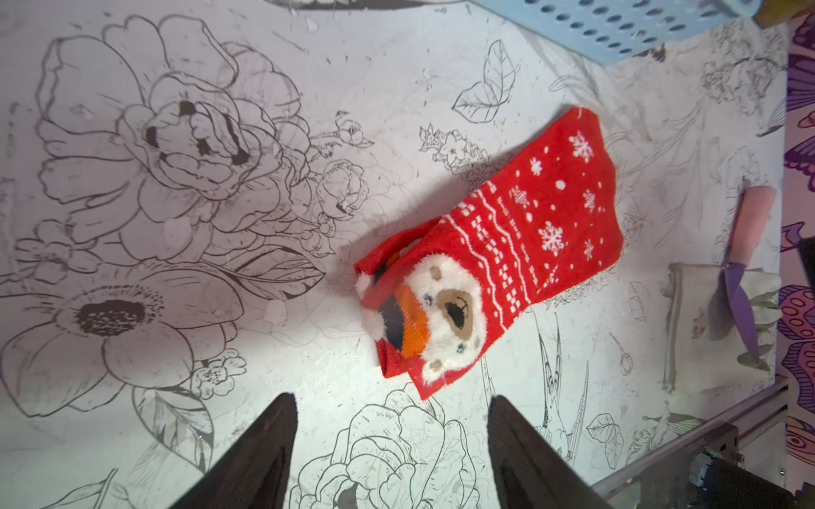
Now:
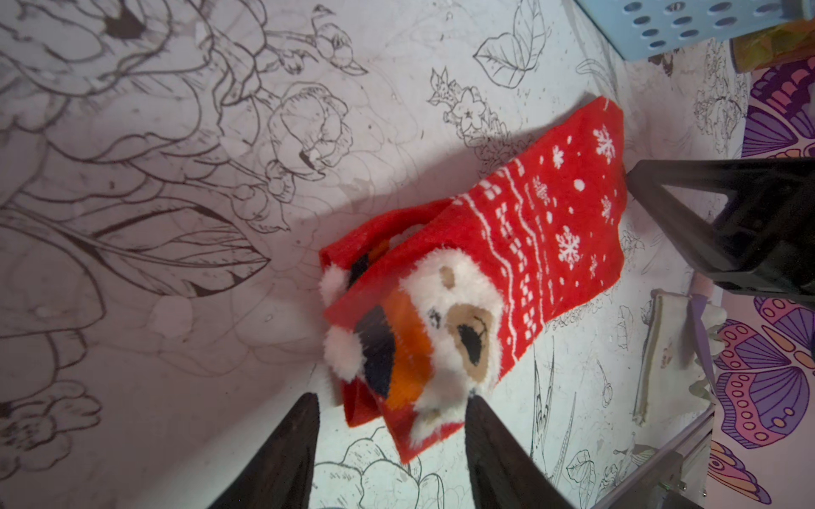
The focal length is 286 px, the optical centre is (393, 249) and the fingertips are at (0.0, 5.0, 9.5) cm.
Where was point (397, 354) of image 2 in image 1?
[406, 323]
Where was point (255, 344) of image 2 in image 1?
[321, 326]
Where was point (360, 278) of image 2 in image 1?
[380, 278]
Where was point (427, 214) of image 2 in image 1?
[424, 231]
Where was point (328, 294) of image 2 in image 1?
[361, 291]
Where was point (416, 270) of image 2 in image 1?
[414, 270]
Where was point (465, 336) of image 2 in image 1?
[450, 310]
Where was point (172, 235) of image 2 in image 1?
[271, 265]
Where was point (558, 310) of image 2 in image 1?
[550, 290]
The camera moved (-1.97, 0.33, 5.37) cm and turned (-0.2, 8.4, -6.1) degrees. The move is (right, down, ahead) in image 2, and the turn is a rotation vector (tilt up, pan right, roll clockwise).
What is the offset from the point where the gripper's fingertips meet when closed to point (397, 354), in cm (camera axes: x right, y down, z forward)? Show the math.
Match in image 1: (406, 323)
Lens distortion: small
With the camera's turn undone = (406, 323) rotated by (0.2, -8.4, 6.1) degrees = (356, 321)
Disparity in x = 356 - 397 = -41 px
Pixels from centre = 356 - 393 = -37 px
Depth = (focal length · move right - pixels from centre · move ahead) / disparity = (286 · (-1.97) - (-37) · 5.37) / (-41) = (-563.42 - (-198.69)) / (-41) = -364.73 / (-41) = 8.9 cm
Right of the camera ≈ 0.1 cm
Down from the camera ≈ 3.1 cm
From the fingertips = (right, down, depth) - fingertips = (0.1, 3.1, 8.9) - (0.0, 5.0, 9.5) = (0.1, -1.9, -0.6) cm
Between the fingers? no
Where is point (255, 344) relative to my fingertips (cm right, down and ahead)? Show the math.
Match in image 1: (321, 326)
Lens distortion: small, but non-square pixels can throw off triangulation
Depth by eye ≈ 9.8 cm
Right of the camera ≈ -4.7 cm
Down from the camera ≈ 3.1 cm
From the fingertips = (right, down, depth) - fingertips = (-4.7, 3.1, 9.8) - (0.0, 5.0, 9.5) = (-4.7, -1.9, 0.3) cm
Between the fingers? maybe
